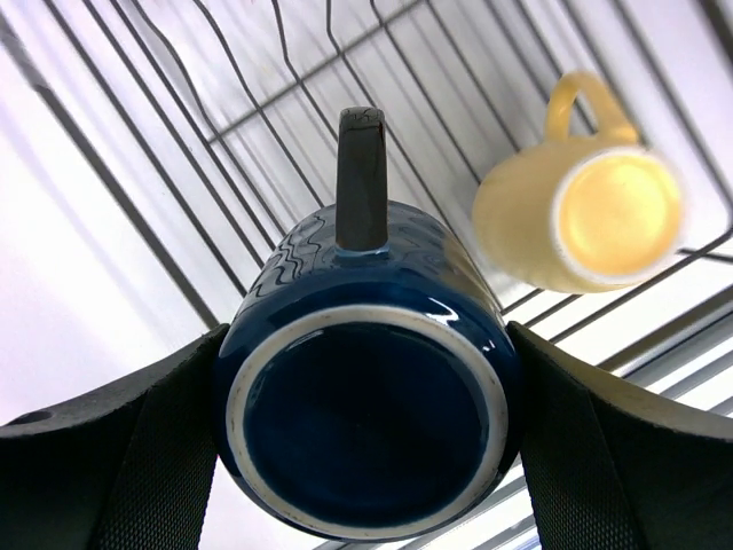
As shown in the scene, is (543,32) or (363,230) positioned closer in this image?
(363,230)

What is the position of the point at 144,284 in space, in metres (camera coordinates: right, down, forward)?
(-0.159, 0.005, 0.310)

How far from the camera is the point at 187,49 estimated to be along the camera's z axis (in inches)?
11.49

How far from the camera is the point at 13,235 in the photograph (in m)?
0.31

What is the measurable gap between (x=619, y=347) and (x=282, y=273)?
0.28 m

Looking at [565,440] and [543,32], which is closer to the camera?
[565,440]

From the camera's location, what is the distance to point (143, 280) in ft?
1.01

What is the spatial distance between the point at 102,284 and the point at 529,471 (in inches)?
11.95

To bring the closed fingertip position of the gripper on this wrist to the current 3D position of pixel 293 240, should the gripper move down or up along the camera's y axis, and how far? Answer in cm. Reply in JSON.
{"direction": "up", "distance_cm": 3.0}

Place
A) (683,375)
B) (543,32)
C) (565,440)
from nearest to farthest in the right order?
(565,440) → (543,32) → (683,375)

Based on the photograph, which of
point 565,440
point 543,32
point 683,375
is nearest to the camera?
point 565,440

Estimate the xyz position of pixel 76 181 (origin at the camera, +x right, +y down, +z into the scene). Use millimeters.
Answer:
(-202, -65, 302)

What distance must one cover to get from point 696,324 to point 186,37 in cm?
39.9

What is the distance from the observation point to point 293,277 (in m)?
0.11

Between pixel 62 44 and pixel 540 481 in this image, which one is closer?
pixel 540 481

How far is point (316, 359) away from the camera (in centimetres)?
10.1

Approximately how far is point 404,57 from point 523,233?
0.531 ft

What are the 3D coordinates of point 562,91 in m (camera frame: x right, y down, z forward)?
(0.101, -0.099, 0.237)

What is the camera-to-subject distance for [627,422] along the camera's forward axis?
7.2 cm

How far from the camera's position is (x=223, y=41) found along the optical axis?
0.29 meters

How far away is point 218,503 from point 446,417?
0.29 metres

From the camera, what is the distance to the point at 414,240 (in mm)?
130

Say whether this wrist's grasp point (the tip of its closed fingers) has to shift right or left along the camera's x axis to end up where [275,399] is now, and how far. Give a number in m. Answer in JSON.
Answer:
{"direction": "left", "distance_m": 0.021}

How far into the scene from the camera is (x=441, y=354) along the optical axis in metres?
0.10

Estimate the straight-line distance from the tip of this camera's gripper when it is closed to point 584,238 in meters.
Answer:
0.10

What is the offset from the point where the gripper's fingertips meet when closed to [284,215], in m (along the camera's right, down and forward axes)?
(-0.058, -0.060, 0.154)
